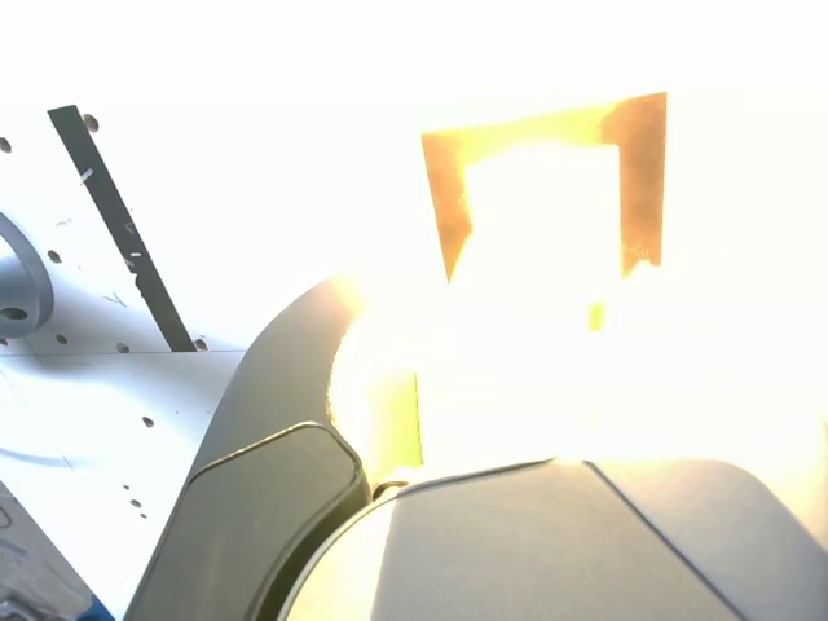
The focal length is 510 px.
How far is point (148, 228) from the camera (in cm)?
27.8
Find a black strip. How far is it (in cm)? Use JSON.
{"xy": [123, 230], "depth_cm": 28.4}
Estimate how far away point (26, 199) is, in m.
0.291
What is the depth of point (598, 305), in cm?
23.4
